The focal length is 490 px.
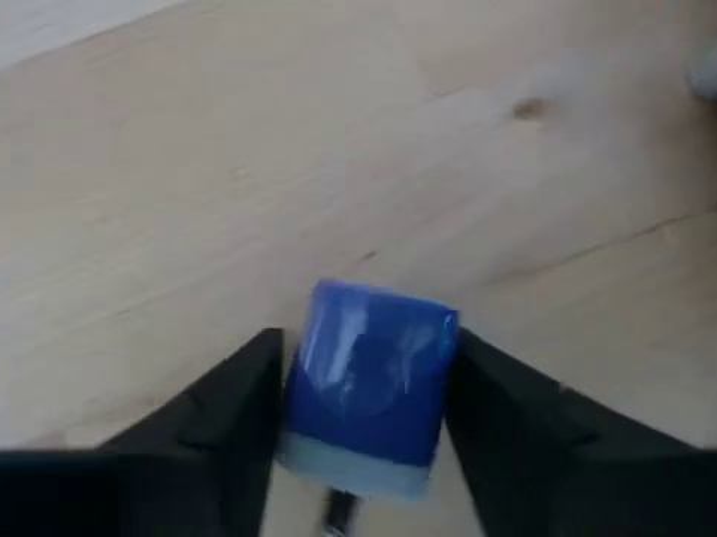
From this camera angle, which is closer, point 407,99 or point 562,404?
point 562,404

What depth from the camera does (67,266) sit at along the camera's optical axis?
0.382 feet

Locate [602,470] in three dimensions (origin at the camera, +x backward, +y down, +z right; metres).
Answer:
(-0.056, 0.022, 0.027)

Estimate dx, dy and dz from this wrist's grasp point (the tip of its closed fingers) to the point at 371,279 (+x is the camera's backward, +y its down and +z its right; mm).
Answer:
(-5, -15, 1)

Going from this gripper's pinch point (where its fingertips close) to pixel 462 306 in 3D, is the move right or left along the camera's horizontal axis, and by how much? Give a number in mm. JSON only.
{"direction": "right", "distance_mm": 22}

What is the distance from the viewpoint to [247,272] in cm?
11.6

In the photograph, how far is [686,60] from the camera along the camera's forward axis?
0.118m

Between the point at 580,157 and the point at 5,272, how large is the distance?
0.473 ft

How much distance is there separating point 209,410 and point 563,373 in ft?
0.267

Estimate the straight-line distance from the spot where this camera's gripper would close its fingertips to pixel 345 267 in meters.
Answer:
0.019

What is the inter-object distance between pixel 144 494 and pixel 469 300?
87mm

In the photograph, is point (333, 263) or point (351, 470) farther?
point (333, 263)

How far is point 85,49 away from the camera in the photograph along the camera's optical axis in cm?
12.1

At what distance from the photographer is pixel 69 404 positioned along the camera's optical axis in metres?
0.114

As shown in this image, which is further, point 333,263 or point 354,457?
point 333,263

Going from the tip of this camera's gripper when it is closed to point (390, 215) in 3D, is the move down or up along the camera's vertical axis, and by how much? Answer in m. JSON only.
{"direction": "up", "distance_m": 0.030}

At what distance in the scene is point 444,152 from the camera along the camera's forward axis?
0.385 feet

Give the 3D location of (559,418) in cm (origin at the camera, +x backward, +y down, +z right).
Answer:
(-6.7, 2.0, 2.7)

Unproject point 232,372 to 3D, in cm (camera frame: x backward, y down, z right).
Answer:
(-8.0, 1.7, -2.1)

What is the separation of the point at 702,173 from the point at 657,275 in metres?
0.025

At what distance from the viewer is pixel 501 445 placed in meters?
0.078

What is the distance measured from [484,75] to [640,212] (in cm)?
4.8

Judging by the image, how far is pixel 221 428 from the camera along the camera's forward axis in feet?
0.203

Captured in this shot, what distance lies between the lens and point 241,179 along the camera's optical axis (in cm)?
11.8

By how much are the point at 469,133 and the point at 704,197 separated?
0.054m
